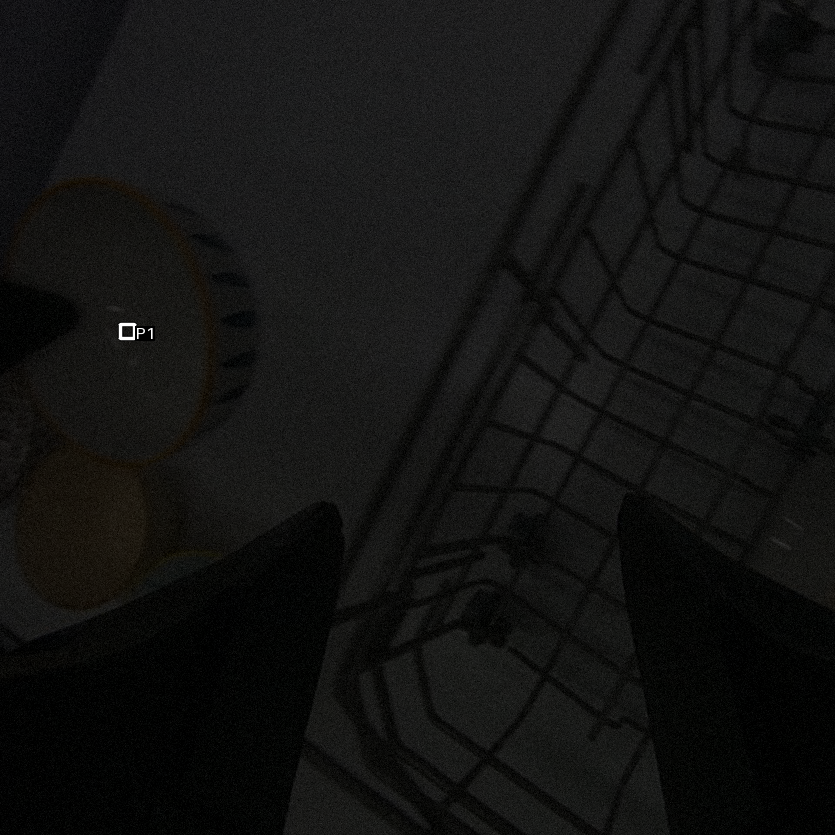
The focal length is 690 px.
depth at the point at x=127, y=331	30.9 cm
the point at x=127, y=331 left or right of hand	left
